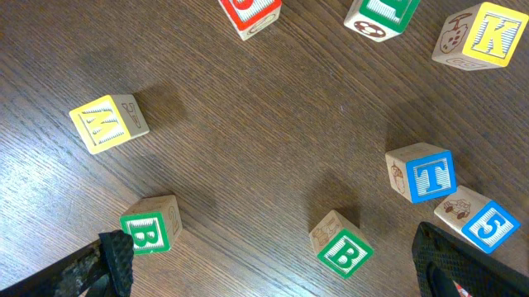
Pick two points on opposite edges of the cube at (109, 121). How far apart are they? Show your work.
Physical size ≈ 3.0 cm
Edges: (99, 99), (119, 143)
Size in the image = √((119 - 99)² + (143 - 99)²) = 48 px
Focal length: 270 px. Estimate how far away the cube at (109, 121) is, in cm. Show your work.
Depth = focal length · physical size / size in the image = 270 · 3.0 / 48 = 16.9 cm
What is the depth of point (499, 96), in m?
0.195
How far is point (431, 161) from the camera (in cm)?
17.2
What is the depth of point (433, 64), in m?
0.191
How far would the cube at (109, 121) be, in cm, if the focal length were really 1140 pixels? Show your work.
Depth = focal length · physical size / size in the image = 1140 · 3.0 / 48 = 71.2 cm
